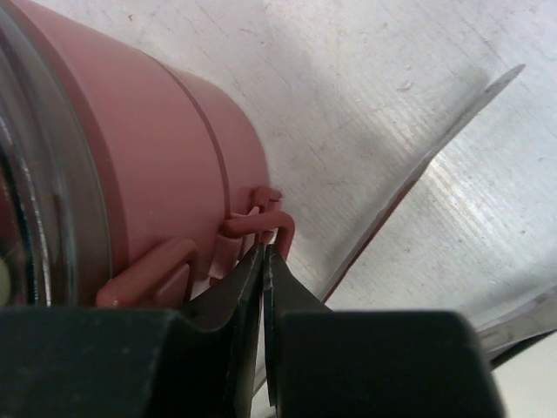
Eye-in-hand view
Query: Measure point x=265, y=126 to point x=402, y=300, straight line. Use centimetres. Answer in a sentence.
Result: The distance from point x=265, y=126 to point x=402, y=300 is 13.0cm.
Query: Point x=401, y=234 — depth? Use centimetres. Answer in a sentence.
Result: Point x=401, y=234 sits 19.3cm from the camera.
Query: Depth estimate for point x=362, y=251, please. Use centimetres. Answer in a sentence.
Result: The camera sees point x=362, y=251 at a depth of 20.0cm.
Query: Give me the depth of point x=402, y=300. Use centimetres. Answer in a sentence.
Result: In this image, the depth of point x=402, y=300 is roughly 19.9cm.
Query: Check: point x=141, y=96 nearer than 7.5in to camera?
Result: Yes
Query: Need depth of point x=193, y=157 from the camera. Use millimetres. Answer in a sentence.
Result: Relative to the camera, point x=193, y=157 sits at a depth of 122mm.
